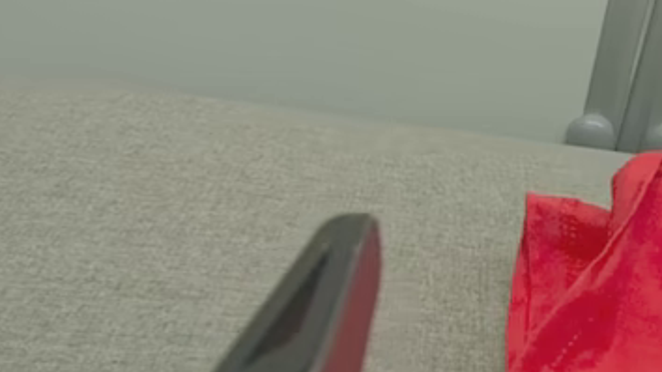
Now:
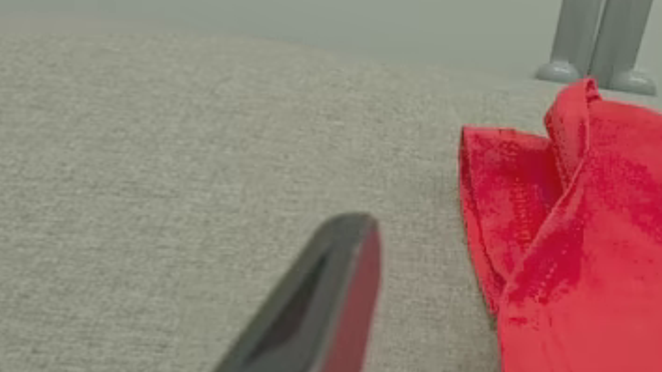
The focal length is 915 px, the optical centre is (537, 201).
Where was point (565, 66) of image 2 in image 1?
[598, 119]
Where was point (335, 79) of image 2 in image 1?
[371, 155]
